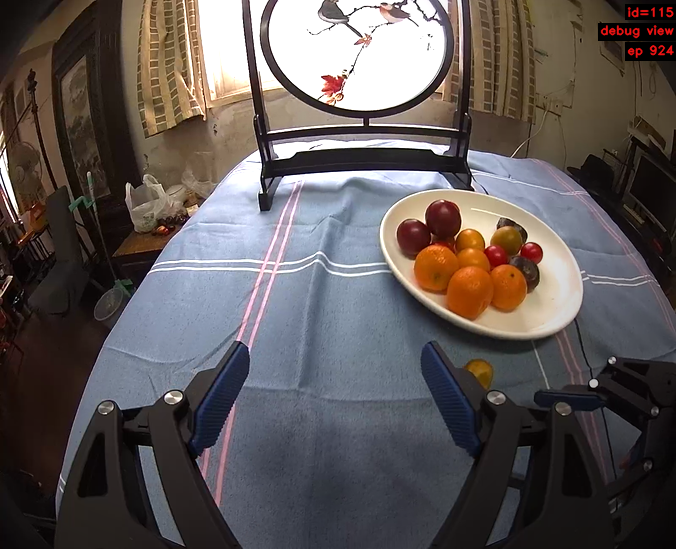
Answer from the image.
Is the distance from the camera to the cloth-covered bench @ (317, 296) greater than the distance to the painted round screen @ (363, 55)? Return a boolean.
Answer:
False
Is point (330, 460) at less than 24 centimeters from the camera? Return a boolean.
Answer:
True
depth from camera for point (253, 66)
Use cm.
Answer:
About 28.5 centimeters
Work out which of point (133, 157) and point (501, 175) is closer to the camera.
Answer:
Point (501, 175)
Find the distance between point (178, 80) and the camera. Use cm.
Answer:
About 64.5 centimeters
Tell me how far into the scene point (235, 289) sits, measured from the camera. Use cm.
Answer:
About 26.3 centimeters
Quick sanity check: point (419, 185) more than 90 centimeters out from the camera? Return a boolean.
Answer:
False
